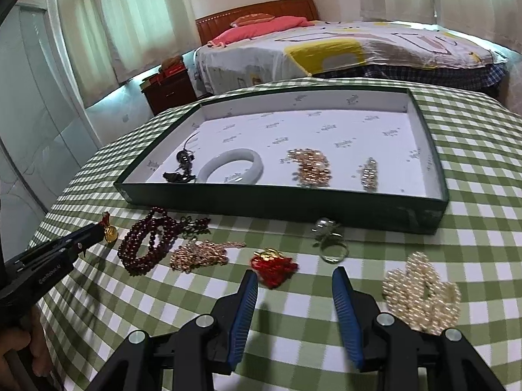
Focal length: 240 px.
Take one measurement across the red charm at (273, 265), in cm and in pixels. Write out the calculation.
Real size ~ 2.5 cm
Endpoints: (263, 250), (284, 281)
Apparent size = sqrt((284 - 263)**2 + (281 - 250)**2) = 37 px
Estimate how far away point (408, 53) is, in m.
0.54
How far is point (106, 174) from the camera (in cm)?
34.4
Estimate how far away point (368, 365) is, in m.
0.06
